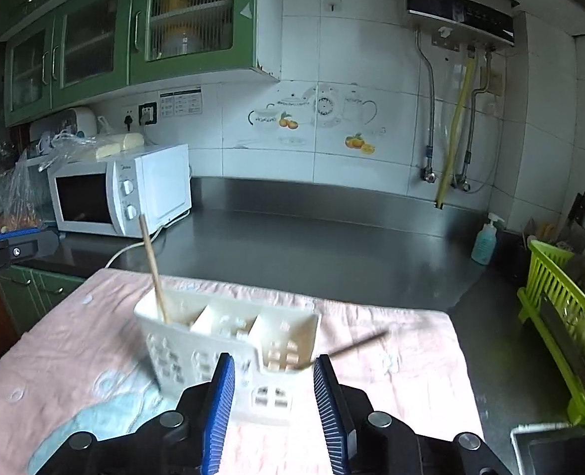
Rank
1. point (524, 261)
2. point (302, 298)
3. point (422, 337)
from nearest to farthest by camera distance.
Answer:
point (422, 337)
point (302, 298)
point (524, 261)

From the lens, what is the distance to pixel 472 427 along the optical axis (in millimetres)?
310

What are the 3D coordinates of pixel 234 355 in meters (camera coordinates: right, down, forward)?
(-0.054, 0.111, 0.271)

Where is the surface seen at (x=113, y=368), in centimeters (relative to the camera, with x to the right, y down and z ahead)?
(-26.8, 18.8, 37.2)

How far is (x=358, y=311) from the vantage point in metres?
0.551

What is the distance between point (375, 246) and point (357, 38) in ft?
2.278

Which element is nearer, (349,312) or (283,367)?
(283,367)

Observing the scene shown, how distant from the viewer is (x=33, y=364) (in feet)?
1.117

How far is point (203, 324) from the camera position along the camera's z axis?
32.1cm

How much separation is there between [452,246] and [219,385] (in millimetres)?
1045

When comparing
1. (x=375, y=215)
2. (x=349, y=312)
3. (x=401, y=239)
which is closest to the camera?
(x=349, y=312)

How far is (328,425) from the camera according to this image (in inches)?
3.23

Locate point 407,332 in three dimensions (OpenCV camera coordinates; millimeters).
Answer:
(208, 161, 501)

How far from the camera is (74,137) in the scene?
79.8 cm

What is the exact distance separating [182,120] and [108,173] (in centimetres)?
40.2

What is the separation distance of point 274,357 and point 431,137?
3.004 feet

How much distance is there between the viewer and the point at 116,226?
81.6cm

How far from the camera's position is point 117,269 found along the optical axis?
2.182 feet

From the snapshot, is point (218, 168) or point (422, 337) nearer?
point (422, 337)

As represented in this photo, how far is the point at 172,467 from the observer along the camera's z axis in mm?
52

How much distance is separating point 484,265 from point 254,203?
819mm

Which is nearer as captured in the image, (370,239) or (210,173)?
(370,239)

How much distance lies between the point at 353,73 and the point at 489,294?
0.779 metres
